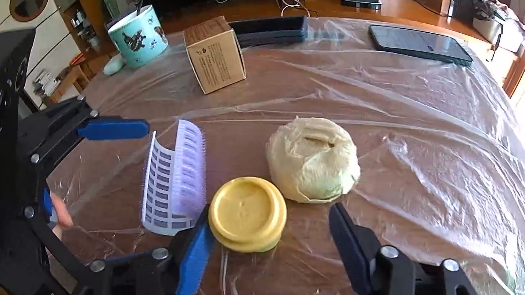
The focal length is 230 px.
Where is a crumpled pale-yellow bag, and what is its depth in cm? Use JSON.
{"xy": [313, 160], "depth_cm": 12.2}
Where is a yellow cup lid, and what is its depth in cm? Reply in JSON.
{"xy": [247, 214], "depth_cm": 9.6}
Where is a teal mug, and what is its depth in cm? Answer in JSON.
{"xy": [139, 34], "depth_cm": 25.6}
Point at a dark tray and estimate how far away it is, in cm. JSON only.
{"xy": [271, 30], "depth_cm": 24.1}
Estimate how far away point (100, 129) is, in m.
0.133
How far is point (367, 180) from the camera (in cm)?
13.8
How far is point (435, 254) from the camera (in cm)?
10.1
